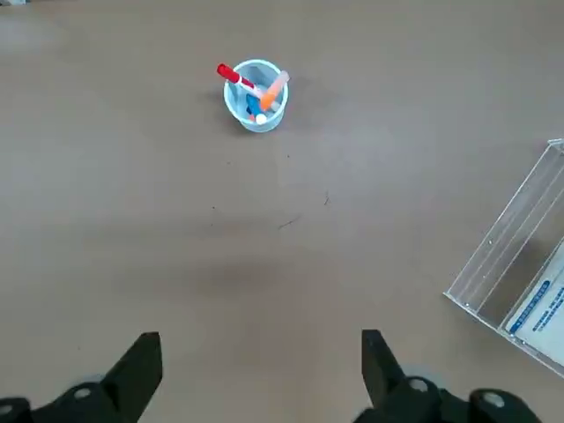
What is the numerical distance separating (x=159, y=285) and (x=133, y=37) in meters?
0.428

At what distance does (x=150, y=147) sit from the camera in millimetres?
586

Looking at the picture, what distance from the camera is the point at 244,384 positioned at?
618 millimetres

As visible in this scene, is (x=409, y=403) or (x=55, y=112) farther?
(x=55, y=112)

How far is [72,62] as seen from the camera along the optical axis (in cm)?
57.8

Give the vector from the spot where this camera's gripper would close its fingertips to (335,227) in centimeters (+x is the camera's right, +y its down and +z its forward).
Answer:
(9.8, -2.9, 43.4)

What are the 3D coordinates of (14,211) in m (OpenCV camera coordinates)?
(-0.478, -0.002, 0.602)

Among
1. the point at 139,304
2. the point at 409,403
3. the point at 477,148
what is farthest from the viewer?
the point at 139,304

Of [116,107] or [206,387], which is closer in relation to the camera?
[116,107]

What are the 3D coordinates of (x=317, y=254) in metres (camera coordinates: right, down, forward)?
(0.060, 0.072, 0.594)

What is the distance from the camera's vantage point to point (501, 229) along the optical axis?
1.903ft

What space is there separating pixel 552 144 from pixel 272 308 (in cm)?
54.8

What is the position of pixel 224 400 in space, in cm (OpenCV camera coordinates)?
(-10.8, 34.4, 62.2)

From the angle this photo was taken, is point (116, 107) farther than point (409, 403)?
Yes

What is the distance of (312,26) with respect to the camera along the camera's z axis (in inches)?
22.15

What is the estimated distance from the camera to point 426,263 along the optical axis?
590 mm

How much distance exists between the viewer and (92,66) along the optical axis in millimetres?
578

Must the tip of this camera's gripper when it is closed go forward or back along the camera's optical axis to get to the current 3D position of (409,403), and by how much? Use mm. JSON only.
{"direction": "back", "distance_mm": 68}

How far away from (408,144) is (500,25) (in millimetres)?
240

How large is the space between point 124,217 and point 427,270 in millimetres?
538

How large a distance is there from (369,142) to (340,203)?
0.114 metres

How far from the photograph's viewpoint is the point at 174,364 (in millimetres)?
618

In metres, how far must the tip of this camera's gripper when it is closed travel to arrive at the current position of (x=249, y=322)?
0.476

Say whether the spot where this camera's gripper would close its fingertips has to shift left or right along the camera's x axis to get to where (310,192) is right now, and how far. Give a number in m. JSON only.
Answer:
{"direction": "right", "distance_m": 0.055}

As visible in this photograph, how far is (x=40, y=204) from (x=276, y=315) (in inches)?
18.18

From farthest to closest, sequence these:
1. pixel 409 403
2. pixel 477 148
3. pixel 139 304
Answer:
pixel 139 304, pixel 477 148, pixel 409 403

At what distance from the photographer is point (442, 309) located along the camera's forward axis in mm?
595
